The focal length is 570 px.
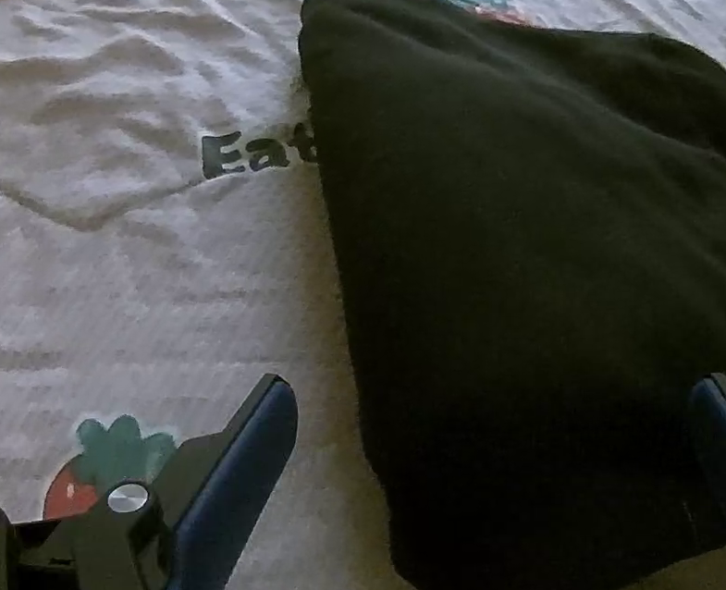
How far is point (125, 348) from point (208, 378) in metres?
0.03

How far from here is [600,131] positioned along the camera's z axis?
17.6cm

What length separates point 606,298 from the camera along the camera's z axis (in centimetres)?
13.4

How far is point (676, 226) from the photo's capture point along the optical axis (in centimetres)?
15.3

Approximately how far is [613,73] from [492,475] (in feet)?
0.58

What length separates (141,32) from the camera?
262 mm

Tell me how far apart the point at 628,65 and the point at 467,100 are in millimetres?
93

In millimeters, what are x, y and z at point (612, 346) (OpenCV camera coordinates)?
(58, 13, 125)

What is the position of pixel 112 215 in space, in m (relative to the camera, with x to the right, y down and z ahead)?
(-0.101, -0.029, 0.211)

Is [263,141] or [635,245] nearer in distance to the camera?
[635,245]

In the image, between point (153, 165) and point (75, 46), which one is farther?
point (75, 46)

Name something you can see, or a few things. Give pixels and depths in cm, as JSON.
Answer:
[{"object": "bed", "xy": [30, 219], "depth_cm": 20.7}, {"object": "black garment", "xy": [564, 241], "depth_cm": 14.6}]

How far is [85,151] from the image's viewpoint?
22.5 centimetres

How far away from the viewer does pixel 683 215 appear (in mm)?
157

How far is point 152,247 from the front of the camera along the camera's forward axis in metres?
0.21

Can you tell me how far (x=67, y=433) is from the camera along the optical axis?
166mm

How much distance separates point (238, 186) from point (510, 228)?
12.1 centimetres

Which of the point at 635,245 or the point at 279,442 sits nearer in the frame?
the point at 279,442
